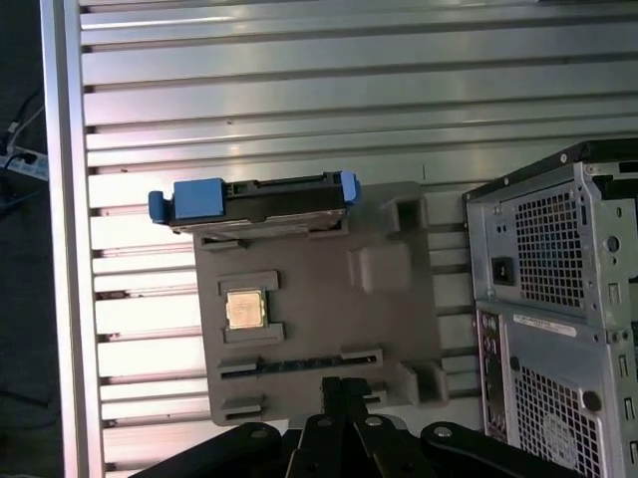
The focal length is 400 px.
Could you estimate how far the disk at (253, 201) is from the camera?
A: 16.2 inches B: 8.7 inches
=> B
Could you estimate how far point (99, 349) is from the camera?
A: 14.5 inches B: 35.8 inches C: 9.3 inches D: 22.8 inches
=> A
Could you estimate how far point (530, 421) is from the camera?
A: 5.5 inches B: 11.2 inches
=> B
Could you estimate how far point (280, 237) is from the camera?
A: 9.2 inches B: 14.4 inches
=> B
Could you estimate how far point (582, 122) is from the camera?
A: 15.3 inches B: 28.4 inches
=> A
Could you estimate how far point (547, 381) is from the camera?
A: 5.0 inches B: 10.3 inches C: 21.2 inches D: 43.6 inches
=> B
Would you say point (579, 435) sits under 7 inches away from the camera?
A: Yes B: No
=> B
